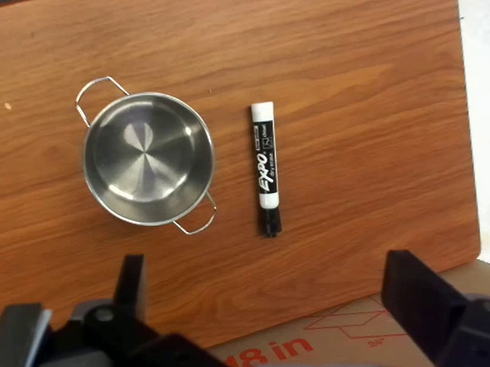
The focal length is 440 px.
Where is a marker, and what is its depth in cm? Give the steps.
Pixel: (266, 162)
Edges: (261, 102), (270, 237)
Size in pixels = √((270 - 261)² + (237 - 102)²) = 135 px
Actual size ≈ 12.4 cm
Distance from the camera = focal length × actual size / size in pixels = 440 × 12.4 / 135 = 40.4 cm
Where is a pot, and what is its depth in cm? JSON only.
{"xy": [149, 158], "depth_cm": 38.8}
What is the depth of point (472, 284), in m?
0.42
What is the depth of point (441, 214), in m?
0.45
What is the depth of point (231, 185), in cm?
41.0
